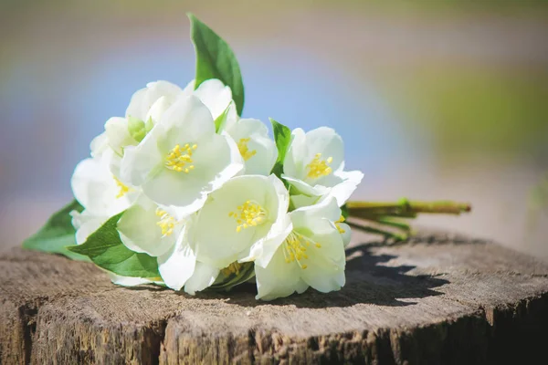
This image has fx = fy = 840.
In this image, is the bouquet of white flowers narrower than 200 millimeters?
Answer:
Yes.
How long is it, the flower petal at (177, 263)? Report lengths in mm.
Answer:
21 millimeters.
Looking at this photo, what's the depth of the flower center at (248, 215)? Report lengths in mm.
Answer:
275 millimeters.
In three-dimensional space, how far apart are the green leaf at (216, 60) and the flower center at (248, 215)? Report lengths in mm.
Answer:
70 millimeters.
